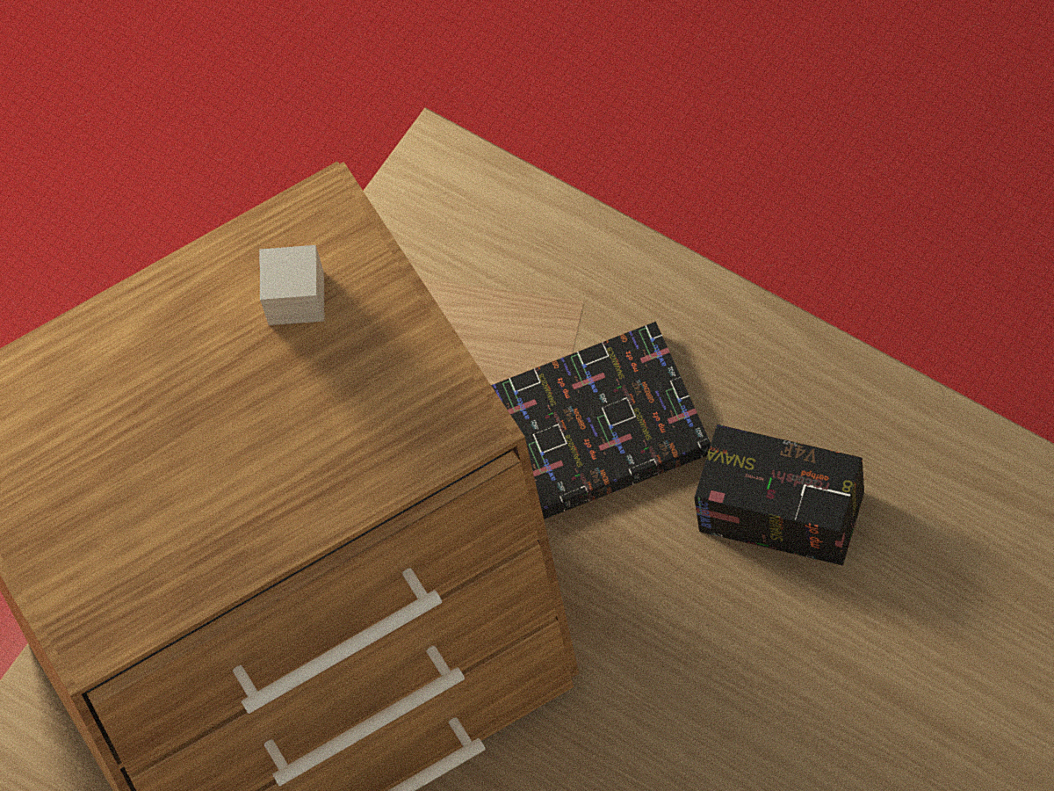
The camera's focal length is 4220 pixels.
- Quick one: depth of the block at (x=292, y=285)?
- Maybe 3.1 m.
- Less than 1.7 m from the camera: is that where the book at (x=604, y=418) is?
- nope
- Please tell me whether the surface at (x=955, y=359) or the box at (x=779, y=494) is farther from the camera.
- the surface at (x=955, y=359)
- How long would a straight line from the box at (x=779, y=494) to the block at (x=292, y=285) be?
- I get 0.6 m.
